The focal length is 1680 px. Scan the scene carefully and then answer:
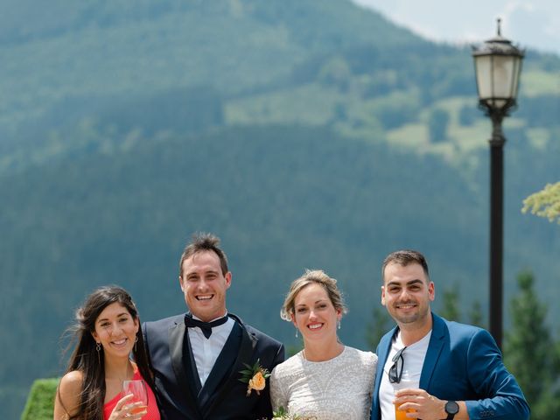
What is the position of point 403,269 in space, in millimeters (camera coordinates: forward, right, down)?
(8391, 618, 295)

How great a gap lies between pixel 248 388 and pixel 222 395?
167mm

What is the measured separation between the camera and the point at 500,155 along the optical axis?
1523 cm

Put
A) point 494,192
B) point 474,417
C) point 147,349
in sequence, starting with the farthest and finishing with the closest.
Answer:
point 494,192, point 147,349, point 474,417

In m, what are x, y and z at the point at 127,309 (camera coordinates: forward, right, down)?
(8.96, -0.81, 0.53)

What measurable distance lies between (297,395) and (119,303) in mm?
1069

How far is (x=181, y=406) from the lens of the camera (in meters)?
9.24

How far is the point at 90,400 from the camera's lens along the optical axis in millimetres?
8724

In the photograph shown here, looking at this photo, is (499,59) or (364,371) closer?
(364,371)

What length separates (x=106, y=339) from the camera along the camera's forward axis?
29.2ft

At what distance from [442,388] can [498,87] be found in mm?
7657

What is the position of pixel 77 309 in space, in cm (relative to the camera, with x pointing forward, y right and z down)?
(925, -111, 55)

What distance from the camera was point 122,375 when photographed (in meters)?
9.09

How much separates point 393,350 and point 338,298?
0.53 metres

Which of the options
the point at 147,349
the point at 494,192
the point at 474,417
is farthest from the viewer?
the point at 494,192

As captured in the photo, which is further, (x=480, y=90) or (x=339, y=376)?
(x=480, y=90)

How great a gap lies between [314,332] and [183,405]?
0.91 meters

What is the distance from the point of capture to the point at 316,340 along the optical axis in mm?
8903

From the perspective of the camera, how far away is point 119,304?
8.94 meters

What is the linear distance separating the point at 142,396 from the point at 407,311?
57.8 inches

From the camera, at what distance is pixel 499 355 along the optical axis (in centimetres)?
839

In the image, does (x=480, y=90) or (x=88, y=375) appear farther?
(x=480, y=90)

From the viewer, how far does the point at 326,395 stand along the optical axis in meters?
8.80
